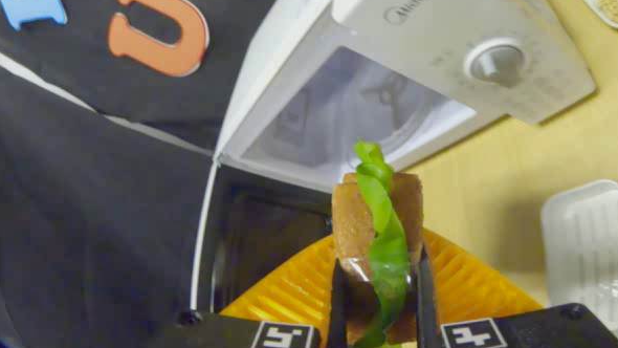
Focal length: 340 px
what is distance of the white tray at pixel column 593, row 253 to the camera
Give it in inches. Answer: Depth: 8in.
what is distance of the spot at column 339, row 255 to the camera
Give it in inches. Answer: Depth: 5in.
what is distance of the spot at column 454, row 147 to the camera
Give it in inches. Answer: Depth: 16in.
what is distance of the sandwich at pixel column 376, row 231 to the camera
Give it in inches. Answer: Depth: 5in.
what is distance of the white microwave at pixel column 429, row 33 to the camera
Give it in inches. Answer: Depth: 7in.
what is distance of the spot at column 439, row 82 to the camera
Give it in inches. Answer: Depth: 9in.
